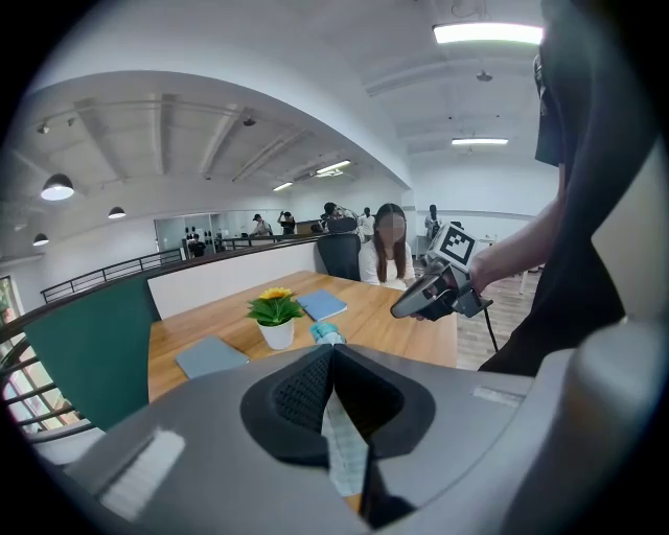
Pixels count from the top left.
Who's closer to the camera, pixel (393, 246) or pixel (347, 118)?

Pixel (393, 246), by the look of it.

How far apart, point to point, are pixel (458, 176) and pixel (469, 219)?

Around 3.9ft, point to point.

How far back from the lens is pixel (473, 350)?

Estimated at 3.7ft.

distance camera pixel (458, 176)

It's 10.3ft away.

